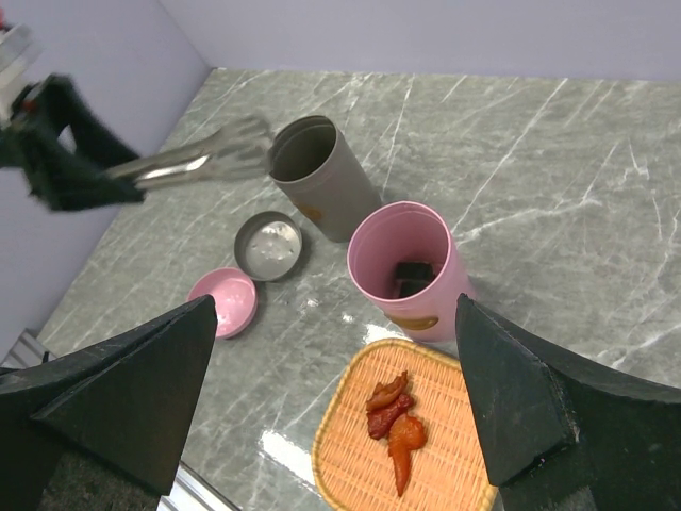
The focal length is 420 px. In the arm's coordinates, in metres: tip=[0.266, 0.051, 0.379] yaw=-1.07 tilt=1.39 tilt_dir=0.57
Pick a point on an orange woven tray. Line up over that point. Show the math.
Orange woven tray: pixel (351, 463)
Where the gripper would land: (480, 423)
Offset right in the picture ~ -0.146 m
Offset up in the picture ~ -0.038 m
Picture right, in the arm's axes = (cos(yaw), sin(yaw)) = (cos(-1.07), sin(-1.07)) = (0.480, -0.877)
Picture up, in the arm's axes = (-sin(yaw), cos(yaw)) = (0.877, 0.480)
Move = offset right * picture right + offset up * picture up = -0.146 * (0.480, -0.877) + (-0.038) * (0.877, 0.480) = (-0.103, 0.110) m
New position = tip + move = (0.266, 0.051) + (-0.103, 0.110) = (0.163, 0.161) m
Length of the move = sqrt((-0.103)**2 + 0.110**2) = 0.151 m
Lined up before moving (within 0.02 m)? 0.151 >= 0.02, so no
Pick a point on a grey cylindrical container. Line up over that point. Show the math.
Grey cylindrical container: pixel (325, 186)
Where the gripper would land: (480, 423)
Offset right in the picture ~ -0.129 m
Offset up in the picture ~ 0.262 m
Picture right, in the arm's axes = (cos(yaw), sin(yaw)) = (cos(-1.07), sin(-1.07)) = (0.480, -0.877)
Picture up, in the arm's axes = (-sin(yaw), cos(yaw)) = (0.877, 0.480)
Move = offset right * picture right + offset up * picture up = -0.129 * (0.480, -0.877) + 0.262 * (0.877, 0.480) = (0.168, 0.239) m
New position = tip + move = (0.266, 0.051) + (0.168, 0.239) = (0.434, 0.290) m
Length of the move = sqrt(0.168**2 + 0.239**2) = 0.292 m
Lined up before moving (within 0.02 m)? 0.292 >= 0.02, so no
